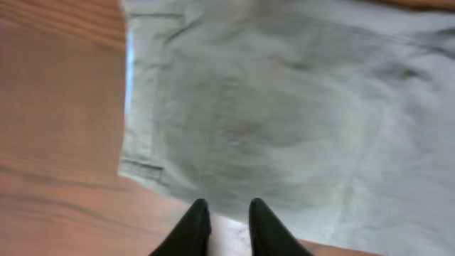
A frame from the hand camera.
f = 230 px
### Can you tell me the distance from the gripper's fingers to the garment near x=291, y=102? A rough figure will do.
About 197 mm.

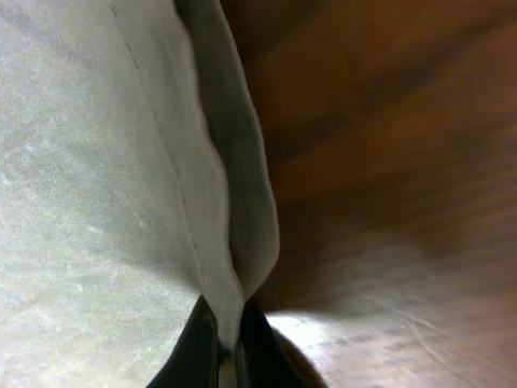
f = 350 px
### Can you tell me the distance from the gripper's fingers to the garment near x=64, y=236? A rough figure will do.
About 52 mm.

